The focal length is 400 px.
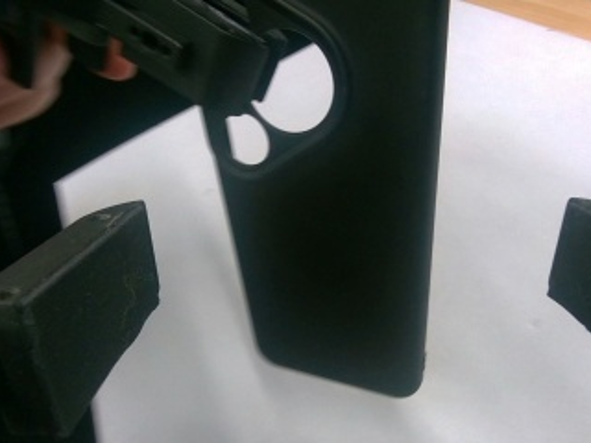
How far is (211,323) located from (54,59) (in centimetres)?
18.0

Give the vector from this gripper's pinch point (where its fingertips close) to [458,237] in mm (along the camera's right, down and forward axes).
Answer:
(92, 4, 149)

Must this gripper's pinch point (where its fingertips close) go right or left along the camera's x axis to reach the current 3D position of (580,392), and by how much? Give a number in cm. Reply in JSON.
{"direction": "right", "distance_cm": 12.2}

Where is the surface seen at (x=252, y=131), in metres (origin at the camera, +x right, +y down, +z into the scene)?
(-0.043, -0.090, 0.409)

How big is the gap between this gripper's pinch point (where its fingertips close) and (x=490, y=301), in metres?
0.155

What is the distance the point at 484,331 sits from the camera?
21.7cm

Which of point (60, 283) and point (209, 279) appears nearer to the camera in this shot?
point (60, 283)

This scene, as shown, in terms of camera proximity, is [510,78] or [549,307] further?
[510,78]

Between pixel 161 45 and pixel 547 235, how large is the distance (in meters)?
0.240

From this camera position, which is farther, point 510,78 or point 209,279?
point 510,78

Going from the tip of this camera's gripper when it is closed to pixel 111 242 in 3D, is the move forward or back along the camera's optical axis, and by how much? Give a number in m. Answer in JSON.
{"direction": "back", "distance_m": 0.036}

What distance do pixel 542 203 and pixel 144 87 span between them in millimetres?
469

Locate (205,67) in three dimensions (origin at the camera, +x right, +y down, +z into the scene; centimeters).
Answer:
(-2.5, -4.3, 11.5)

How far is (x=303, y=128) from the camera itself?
1.275 feet

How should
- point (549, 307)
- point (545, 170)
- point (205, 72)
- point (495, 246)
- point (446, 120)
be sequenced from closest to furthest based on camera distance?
point (205, 72) < point (549, 307) < point (495, 246) < point (545, 170) < point (446, 120)

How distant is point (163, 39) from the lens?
113 millimetres

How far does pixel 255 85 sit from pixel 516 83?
0.312 metres

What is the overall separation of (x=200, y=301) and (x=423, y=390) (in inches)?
6.42

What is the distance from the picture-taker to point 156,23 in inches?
4.45

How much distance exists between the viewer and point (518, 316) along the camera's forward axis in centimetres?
21.6

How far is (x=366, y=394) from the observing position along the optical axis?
216 mm

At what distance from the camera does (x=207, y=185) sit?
1.235 feet

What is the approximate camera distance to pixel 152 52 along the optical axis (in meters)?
0.117

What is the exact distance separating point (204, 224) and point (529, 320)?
0.818ft

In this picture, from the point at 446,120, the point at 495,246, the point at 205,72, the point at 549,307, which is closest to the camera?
the point at 205,72

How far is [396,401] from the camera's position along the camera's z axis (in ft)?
0.685

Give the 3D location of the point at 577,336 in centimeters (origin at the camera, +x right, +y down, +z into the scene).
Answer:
(14.8, 6.1, 19.9)
